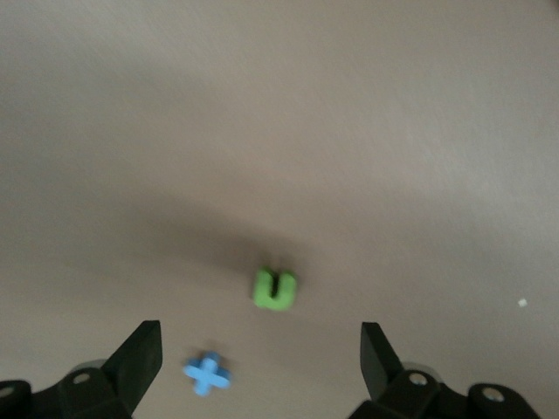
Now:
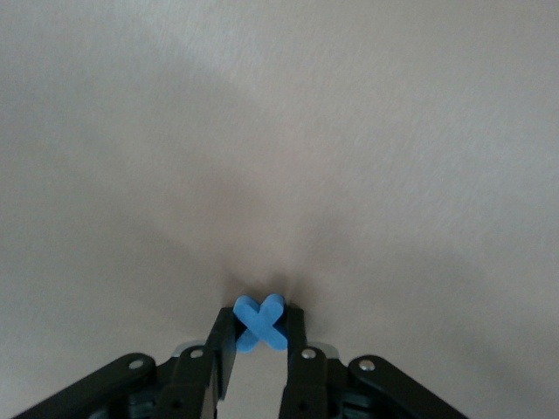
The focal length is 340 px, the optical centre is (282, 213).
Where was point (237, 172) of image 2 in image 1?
[163, 278]
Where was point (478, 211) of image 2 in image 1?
[334, 266]
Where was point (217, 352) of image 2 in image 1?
on the gripper
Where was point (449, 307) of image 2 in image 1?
[333, 331]
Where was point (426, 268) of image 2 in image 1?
[310, 310]
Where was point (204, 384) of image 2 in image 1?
on the gripper
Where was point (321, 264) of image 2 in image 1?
[237, 323]
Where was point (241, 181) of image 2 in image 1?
[167, 283]
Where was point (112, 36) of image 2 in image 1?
[54, 213]
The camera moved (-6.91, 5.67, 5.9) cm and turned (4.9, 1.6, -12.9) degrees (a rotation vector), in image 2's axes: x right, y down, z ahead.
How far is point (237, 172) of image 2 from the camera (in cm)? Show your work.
In image 1: (163, 278)
Lens distortion: small
Corrected for the turn = (163, 278) rotated by (-4.9, -1.6, 12.9) degrees = (135, 279)
Disparity in y = 279 - 172 = 107 px
Pixels from centre = 279 - 213 = 66 px
Depth = (focal length × move down - pixels from centre × move ahead) / disparity = (340 × 5.67 - 66 × 5.9) / 107 = (1927.8 - 389.4) / 107 = 1538.4 / 107 = 14.4 cm
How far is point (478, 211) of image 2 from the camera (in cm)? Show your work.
In image 1: (334, 266)
Lens distortion: small
Corrected for the turn = (334, 266) rotated by (-4.9, -1.6, 12.9) degrees = (309, 305)
Disparity in x = 309 - 478 = -169 px
Pixels from centre = 309 - 282 = 27 px
Depth = (focal length × move right - pixels from centre × move ahead) / disparity = (340 × (-6.91) - 27 × 5.9) / (-169) = (-2349.4 - 159.3) / (-169) = -2508.7 / (-169) = 14.8 cm
